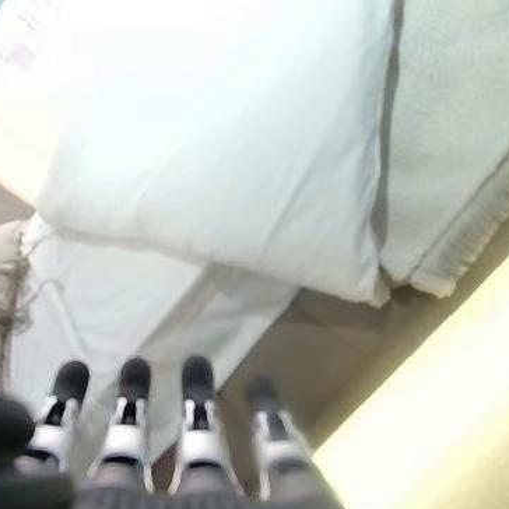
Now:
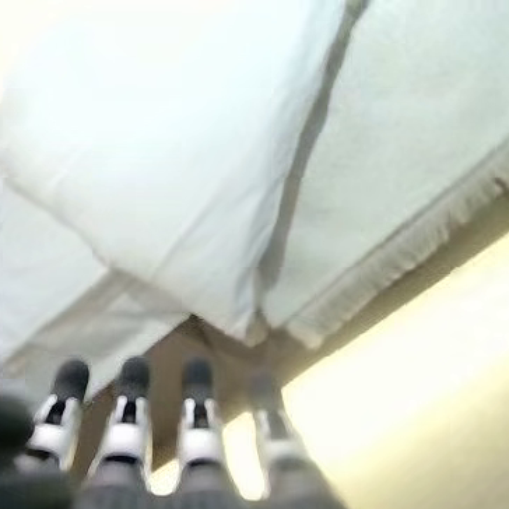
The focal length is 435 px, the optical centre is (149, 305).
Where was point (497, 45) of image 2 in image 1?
out of view
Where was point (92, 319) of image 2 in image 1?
[193, 323]
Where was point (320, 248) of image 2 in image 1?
[426, 193]
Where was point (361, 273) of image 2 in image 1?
[477, 208]
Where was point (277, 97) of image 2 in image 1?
[347, 65]
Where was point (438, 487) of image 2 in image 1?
out of view
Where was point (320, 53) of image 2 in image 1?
[379, 20]
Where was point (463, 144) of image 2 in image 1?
out of view
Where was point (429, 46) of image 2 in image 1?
out of view
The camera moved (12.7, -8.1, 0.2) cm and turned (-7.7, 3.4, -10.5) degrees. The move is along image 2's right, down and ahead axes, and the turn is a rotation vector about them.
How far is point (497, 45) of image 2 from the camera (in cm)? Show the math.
Match in image 1: out of view, so can't triangulate
Depth by eye ≈ 51.2 cm
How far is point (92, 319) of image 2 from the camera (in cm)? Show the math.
Match in image 1: (193, 323)
Lens distortion: small
Corrected for the turn = (193, 323) rotated by (7.7, -3.4, 10.5) degrees = (169, 270)
Disparity in x = 169 − 92 = 77 px
Pixels from centre = 169 − 149 = 20 px
Depth = (focal length × move right − pixels from centre × move ahead) / disparity = (435 × 12.7 − 20 × 0.2) / 77 = (5524.5 − 4) / 77 = 5520.5 / 77 = 71.7 cm
